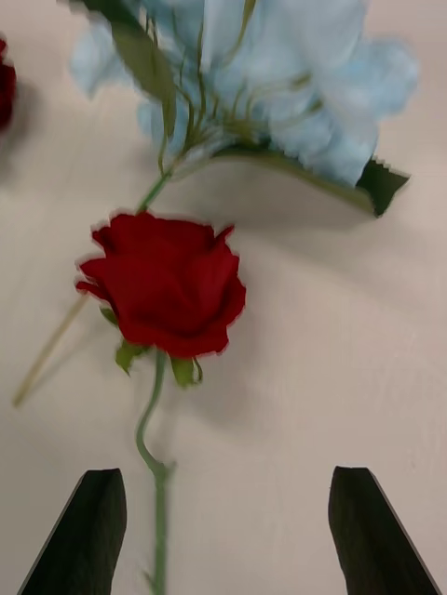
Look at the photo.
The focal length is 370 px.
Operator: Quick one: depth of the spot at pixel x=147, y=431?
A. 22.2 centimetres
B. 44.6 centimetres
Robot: A. 22.2 centimetres
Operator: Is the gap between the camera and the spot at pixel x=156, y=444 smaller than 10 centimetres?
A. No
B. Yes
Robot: A. No
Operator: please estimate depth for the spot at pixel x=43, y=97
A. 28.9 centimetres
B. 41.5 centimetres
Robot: A. 28.9 centimetres
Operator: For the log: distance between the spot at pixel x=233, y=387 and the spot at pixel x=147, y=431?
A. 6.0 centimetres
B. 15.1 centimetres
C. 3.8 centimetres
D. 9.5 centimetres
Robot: A. 6.0 centimetres
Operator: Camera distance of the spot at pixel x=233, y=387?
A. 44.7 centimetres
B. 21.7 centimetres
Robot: B. 21.7 centimetres
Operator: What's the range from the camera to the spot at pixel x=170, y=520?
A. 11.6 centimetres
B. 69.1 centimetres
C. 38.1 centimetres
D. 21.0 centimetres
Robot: D. 21.0 centimetres
